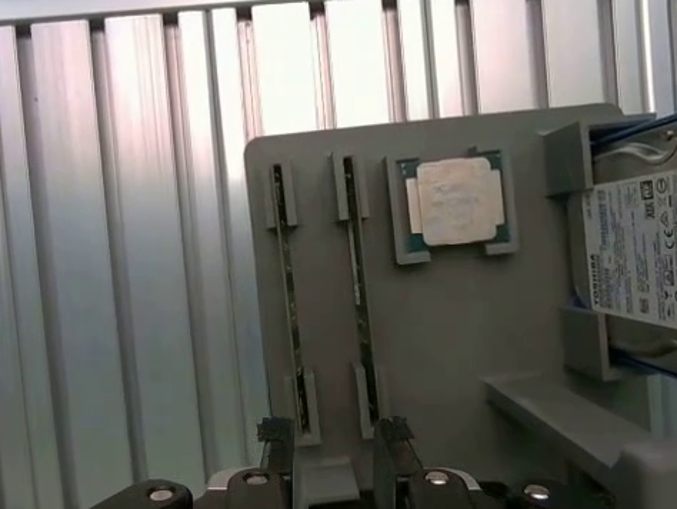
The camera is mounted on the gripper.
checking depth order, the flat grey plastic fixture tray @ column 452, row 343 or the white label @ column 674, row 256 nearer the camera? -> the white label
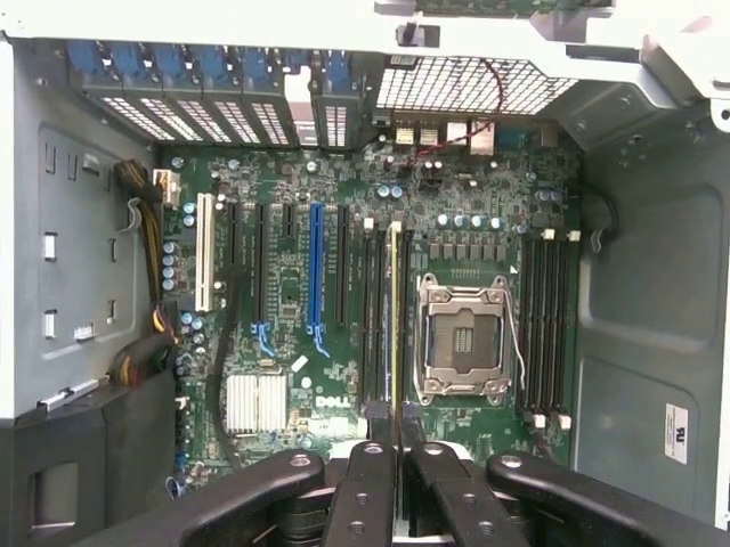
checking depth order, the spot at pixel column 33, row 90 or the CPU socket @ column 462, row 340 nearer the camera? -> the spot at pixel column 33, row 90
